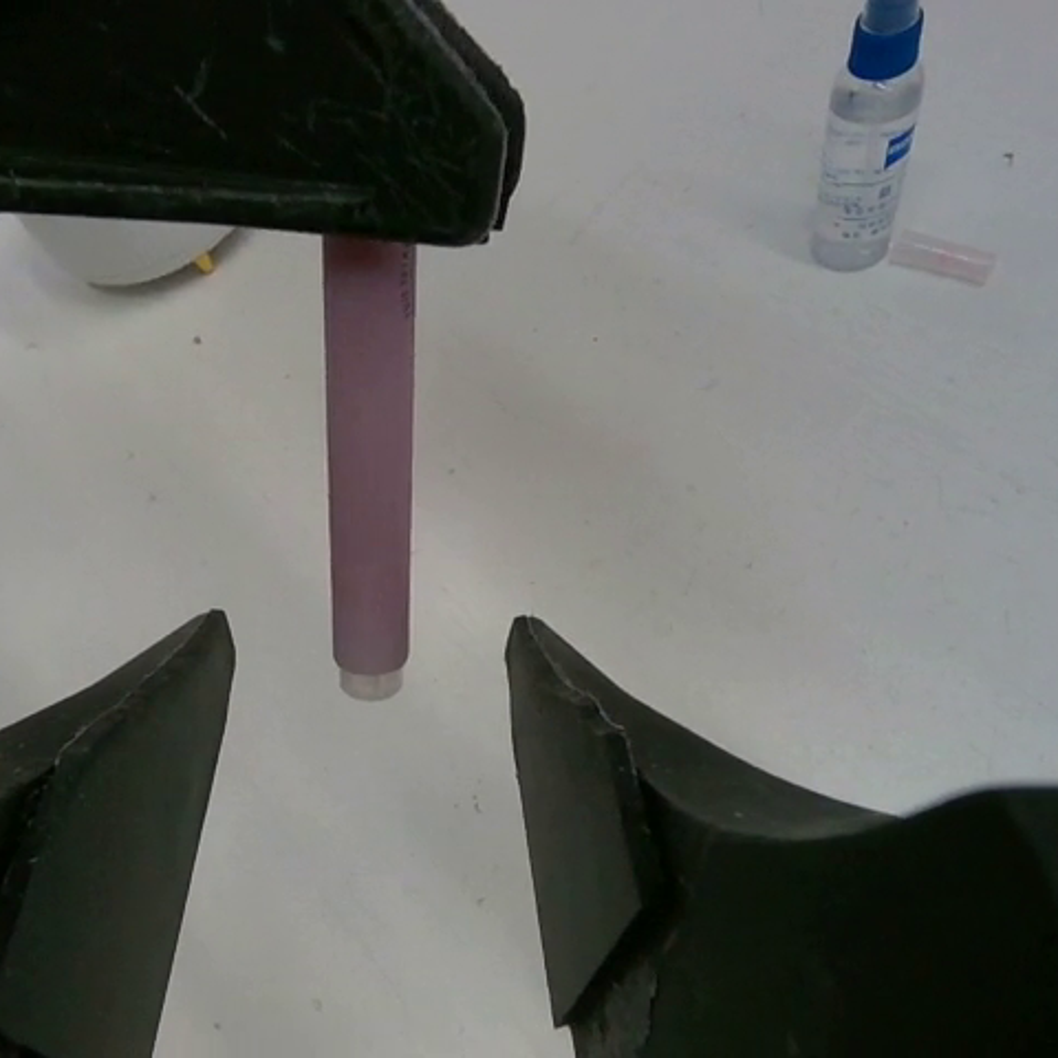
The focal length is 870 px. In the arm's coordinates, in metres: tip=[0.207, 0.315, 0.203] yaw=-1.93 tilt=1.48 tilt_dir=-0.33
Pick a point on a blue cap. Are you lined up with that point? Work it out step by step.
Blue cap: pixel (884, 45)
Where the gripper would land if it went straight down: (537, 876)
Gap right in the picture ≈ 0.163 m
Gap up in the picture ≈ 0.249 m
Picture right, in the arm's axes = (cos(yaw), sin(yaw)) = (cos(-1.93), sin(-1.93)) = (-0.352, -0.936)
Picture up, in the arm's axes = (-sin(yaw), cos(yaw)) = (0.936, -0.352)
Move = gap right · picture right + gap up · picture up = 0.163 · (-0.352, -0.936) + 0.249 · (0.936, -0.352) = (0.176, -0.240) m
New position = tip + move = (0.207, 0.315) + (0.176, -0.240) = (0.383, 0.075) m
Distance to move = √(0.176² + (-0.240)²) = 0.298 m
Lined up (within 0.02 m)? 0.298 ≥ 0.02, so no
